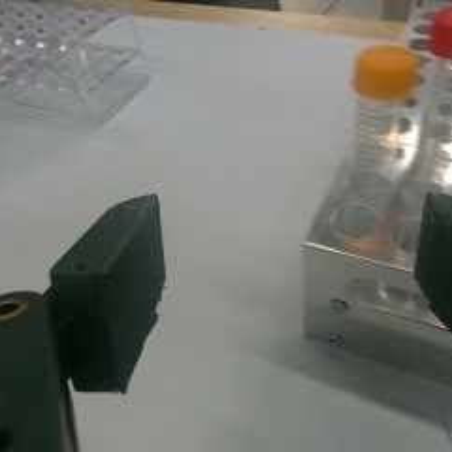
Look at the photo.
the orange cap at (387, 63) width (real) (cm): 2
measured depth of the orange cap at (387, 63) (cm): 13
